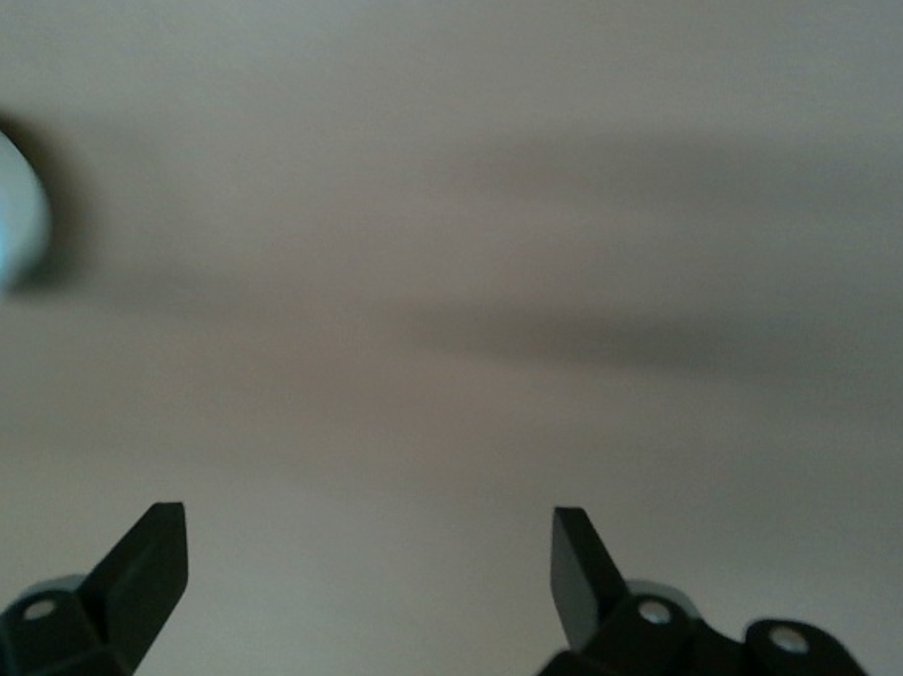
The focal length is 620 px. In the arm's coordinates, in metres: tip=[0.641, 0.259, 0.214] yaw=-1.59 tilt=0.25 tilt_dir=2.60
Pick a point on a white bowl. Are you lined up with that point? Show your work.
White bowl: pixel (0, 225)
Where the gripper would land: (441, 275)
Gap right in the image: about -0.238 m
Gap up in the image: about 0.037 m
Image right, in the arm's axes = (cos(yaw), sin(yaw)) = (cos(-1.59), sin(-1.59)) = (-0.019, -1.000)
Image up, in the arm's axes = (-sin(yaw), cos(yaw)) = (1.000, -0.019)
Move = gap right * image right + gap up * image up = -0.238 * (-0.019, -1.000) + 0.037 * (1.000, -0.019) = (0.042, 0.237) m
Target = tip + move = (0.641, 0.259) + (0.042, 0.237) = (0.683, 0.496) m
Length of the move = sqrt(0.042^2 + 0.237^2) = 0.241 m
Lined up (within 0.02 m)? 0.241 >= 0.02, so no
